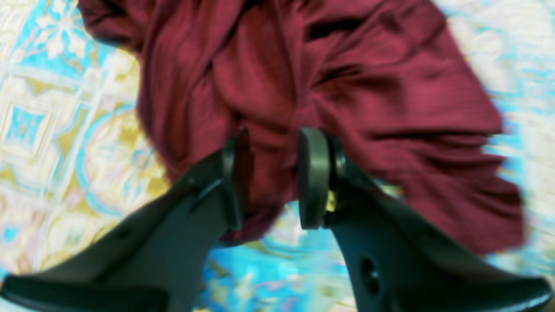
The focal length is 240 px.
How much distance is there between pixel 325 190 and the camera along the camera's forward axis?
8.8 cm

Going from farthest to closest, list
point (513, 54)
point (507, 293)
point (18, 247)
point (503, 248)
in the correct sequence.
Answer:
point (513, 54)
point (503, 248)
point (18, 247)
point (507, 293)

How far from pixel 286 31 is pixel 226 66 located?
0.05 metres

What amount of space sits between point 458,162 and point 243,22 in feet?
0.60

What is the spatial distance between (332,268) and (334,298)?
0.02 m

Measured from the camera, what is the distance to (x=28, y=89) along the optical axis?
16.6cm

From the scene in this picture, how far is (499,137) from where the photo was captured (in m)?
0.19

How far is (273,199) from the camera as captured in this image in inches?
6.12

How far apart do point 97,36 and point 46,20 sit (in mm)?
43

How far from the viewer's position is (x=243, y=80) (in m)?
0.16

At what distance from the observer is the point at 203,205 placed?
0.08 m

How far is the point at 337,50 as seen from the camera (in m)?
0.17

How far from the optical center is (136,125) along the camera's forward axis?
168 millimetres

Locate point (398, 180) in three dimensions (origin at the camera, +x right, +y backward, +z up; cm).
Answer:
(8.0, -16.2, -1.5)

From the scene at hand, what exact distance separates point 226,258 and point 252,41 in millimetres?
151

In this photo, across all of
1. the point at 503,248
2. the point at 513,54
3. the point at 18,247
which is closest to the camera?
the point at 18,247

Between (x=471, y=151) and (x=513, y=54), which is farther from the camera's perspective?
(x=513, y=54)

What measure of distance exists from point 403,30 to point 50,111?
0.27 metres

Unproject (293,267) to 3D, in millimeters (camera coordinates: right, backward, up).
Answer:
(8, -159, -74)

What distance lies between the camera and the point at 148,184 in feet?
0.53

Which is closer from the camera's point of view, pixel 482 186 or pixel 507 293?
pixel 507 293

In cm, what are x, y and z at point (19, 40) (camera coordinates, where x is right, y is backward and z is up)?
(-19.8, -17.2, 8.9)
